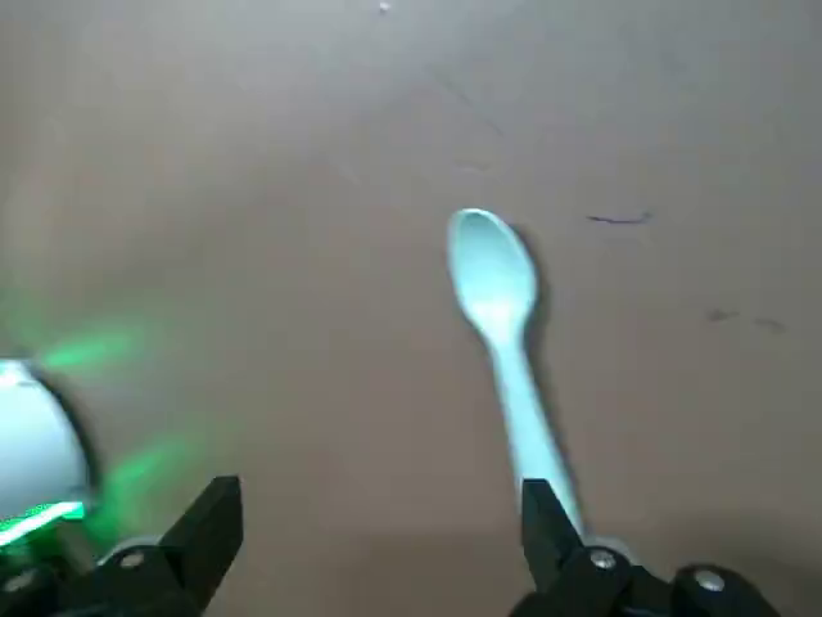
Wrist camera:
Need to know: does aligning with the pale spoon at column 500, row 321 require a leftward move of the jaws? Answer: no
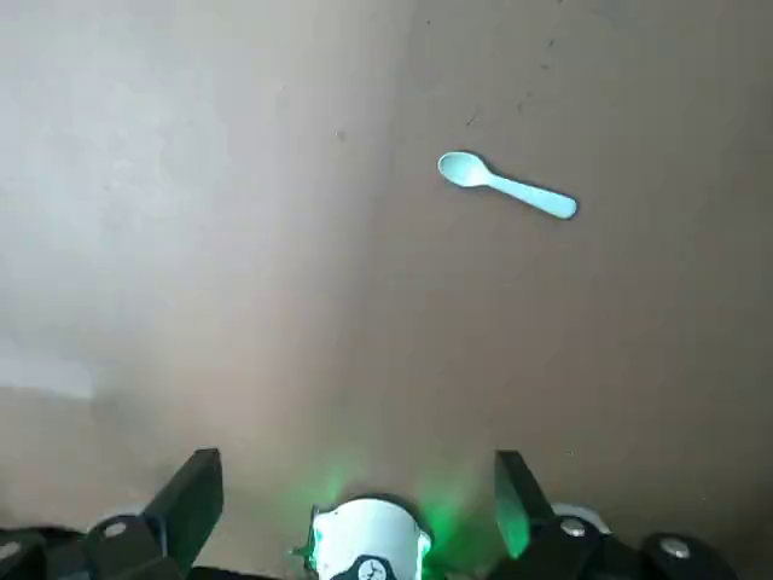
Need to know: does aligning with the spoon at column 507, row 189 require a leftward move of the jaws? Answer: no
